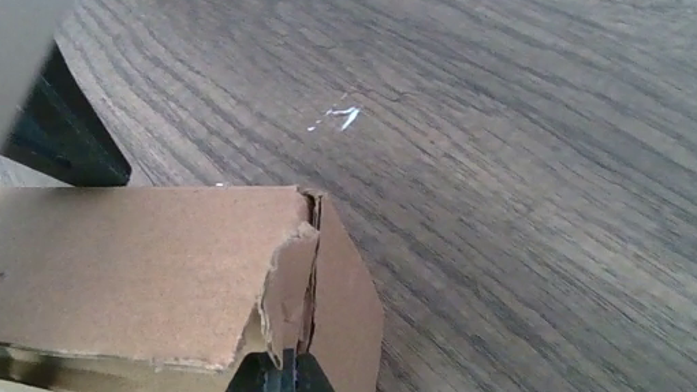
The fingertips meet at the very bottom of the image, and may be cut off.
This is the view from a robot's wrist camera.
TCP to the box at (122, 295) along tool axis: 1 cm
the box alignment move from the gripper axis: 3 cm left, then 1 cm up
